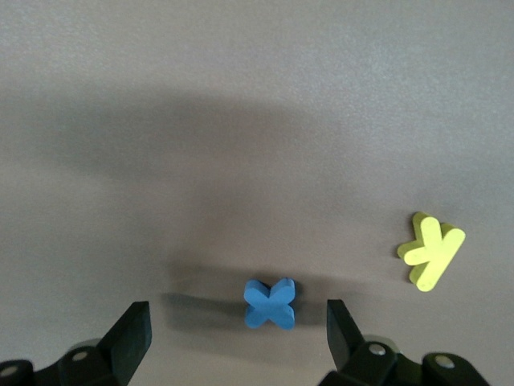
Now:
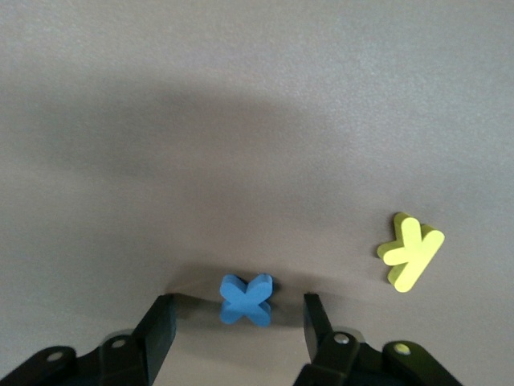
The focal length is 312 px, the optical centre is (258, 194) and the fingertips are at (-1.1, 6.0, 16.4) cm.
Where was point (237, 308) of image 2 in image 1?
[262, 312]
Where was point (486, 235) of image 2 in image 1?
[508, 231]
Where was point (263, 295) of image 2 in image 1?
[287, 299]
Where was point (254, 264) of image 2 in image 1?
[275, 268]
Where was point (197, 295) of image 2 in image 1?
[222, 298]
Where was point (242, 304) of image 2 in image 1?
[266, 308]
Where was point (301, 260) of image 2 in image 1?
[322, 263]
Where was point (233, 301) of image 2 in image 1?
[257, 305]
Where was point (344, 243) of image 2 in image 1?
[363, 244]
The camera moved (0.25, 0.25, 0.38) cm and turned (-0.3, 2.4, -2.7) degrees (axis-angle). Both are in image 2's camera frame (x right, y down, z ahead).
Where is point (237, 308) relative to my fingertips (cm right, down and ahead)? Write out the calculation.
Same point in image 1: (262, 312)
Lens distortion: small
Without the rotation = (262, 312) rotated by (0.3, -2.4, 2.7) degrees = (243, 310)
Shift in x = 243 - 237 = 6 px, too small to triangulate
Depth ~ 14.5 cm
Right of the camera = (x - centre x) * depth / focal length = (237 - 258) * 14.5 / 312 = -1.0 cm
Down from the camera = (y - centre y) * depth / focal length = (308 - 194) * 14.5 / 312 = 5.3 cm
From the fingertips = (right, down, depth) - fingertips = (-1.0, 5.3, 14.5) - (-1.1, 6.0, 16.4) = (0.1, -0.7, -1.9) cm
Between the fingers? yes
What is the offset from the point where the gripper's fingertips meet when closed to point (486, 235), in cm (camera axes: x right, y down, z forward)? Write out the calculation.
Same point in image 1: (508, 231)
Lens distortion: small
Without the rotation = (508, 231) rotated by (0.3, -2.4, 2.7) degrees = (485, 239)
Shift in y = 239 - 235 = 4 px, too small to triangulate
Depth ~ 14.5 cm
Right of the camera = (x - centre x) * depth / focal length = (486 - 258) * 14.5 / 312 = 10.6 cm
Down from the camera = (y - centre y) * depth / focal length = (235 - 194) * 14.5 / 312 = 1.9 cm
From the fingertips = (right, down, depth) - fingertips = (10.6, 1.9, 14.5) - (-1.1, 6.0, 16.4) = (11.7, -4.1, -1.9) cm
Between the fingers? no
